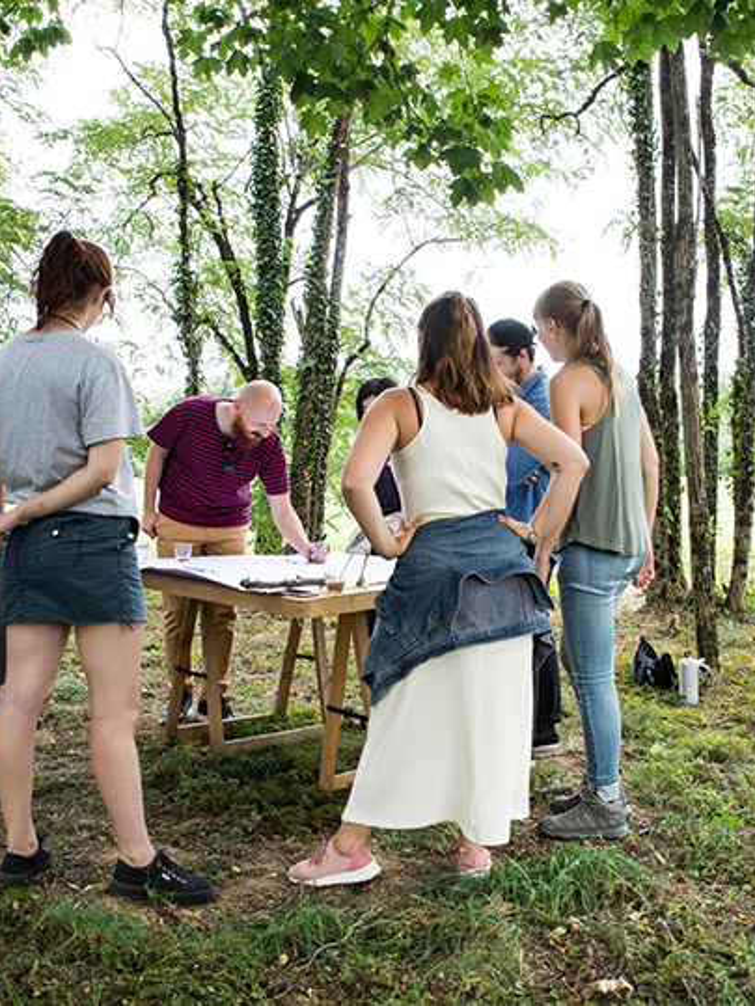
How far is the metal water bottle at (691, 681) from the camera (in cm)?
517.6
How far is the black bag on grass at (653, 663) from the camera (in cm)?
552.7
